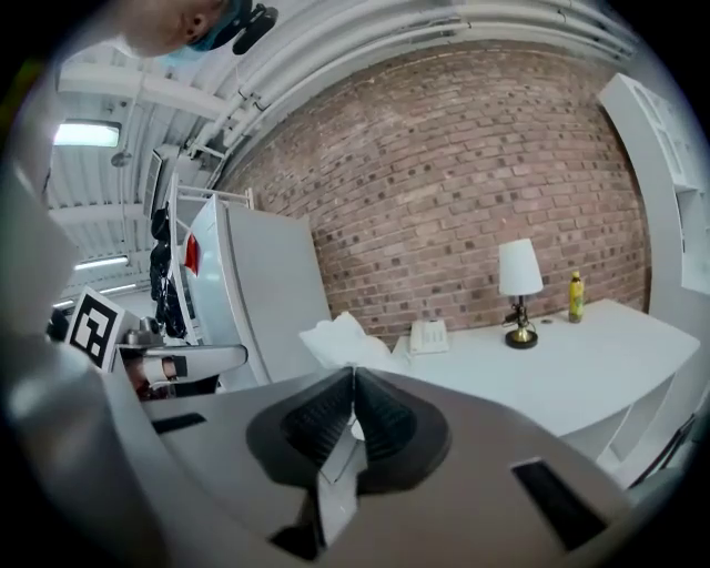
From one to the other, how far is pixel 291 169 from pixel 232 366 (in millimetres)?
1317

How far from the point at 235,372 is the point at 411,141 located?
1.376m

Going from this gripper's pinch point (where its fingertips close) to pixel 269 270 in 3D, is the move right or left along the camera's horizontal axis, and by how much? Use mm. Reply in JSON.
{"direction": "left", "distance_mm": 358}

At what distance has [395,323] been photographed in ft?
2.960

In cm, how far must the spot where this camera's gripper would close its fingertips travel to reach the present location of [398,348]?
74.1

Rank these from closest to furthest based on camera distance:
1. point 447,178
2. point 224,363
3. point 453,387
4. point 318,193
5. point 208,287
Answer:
point 224,363 < point 453,387 < point 208,287 < point 447,178 < point 318,193

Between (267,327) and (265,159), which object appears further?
(265,159)

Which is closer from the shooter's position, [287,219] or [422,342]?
[422,342]

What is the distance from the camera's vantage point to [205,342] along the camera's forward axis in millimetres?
671

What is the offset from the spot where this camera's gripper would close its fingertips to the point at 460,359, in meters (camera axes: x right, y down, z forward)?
(0.398, 0.226, 0.442)

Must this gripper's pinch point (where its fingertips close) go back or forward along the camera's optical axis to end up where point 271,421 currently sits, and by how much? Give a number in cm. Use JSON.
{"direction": "back", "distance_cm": 6.0}

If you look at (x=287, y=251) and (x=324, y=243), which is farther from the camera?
(x=324, y=243)

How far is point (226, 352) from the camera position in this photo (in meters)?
0.148

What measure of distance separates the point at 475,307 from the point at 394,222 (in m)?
0.591

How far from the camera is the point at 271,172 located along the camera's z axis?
1.101 metres

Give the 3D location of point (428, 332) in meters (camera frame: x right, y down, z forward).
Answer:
(0.331, 0.213, 0.734)

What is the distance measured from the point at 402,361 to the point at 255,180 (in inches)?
67.43

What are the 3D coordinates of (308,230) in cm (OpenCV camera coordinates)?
(-28.4, -32.9, 93.5)

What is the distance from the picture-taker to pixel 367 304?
95.0 cm

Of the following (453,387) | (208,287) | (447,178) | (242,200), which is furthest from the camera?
(242,200)

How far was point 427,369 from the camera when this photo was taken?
55.7cm

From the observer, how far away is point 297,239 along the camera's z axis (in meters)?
0.839

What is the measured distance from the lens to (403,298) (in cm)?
86.5

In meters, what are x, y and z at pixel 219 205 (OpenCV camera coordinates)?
(-0.486, -0.283, 0.458)

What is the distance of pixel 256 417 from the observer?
4.6 cm

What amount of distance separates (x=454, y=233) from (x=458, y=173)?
30.4cm

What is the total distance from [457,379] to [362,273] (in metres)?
0.676
